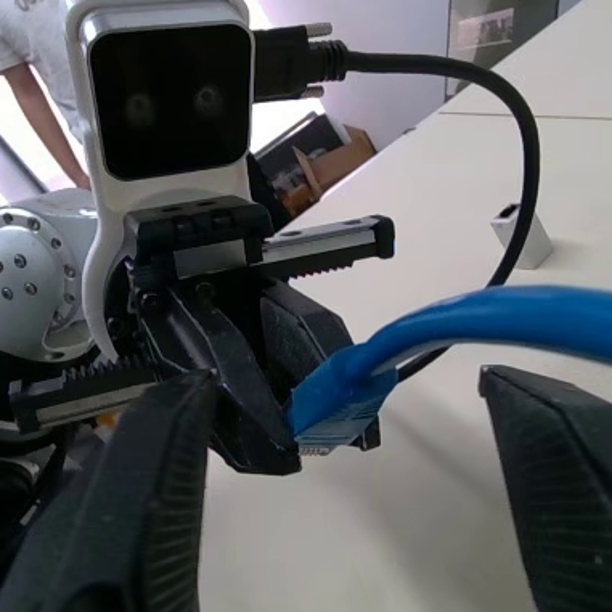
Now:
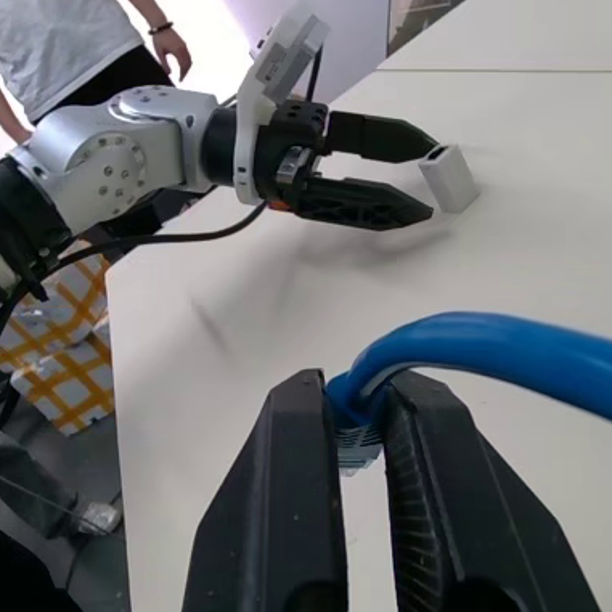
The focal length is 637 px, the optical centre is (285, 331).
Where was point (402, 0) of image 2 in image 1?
[461, 37]
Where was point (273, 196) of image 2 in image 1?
moved
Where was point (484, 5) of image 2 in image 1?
[549, 47]
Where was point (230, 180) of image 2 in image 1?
moved
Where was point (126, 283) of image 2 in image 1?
hidden
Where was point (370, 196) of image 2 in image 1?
moved
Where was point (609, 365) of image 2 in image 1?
on the gripper
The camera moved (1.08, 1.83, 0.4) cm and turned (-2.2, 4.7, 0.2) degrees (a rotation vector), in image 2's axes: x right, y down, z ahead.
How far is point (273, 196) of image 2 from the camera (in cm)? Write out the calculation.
In image 1: it moved, so can't triangulate
Depth ≈ 37.1 cm
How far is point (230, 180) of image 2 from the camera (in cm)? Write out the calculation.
In image 1: it moved, so can't triangulate
Depth ≈ 38.4 cm
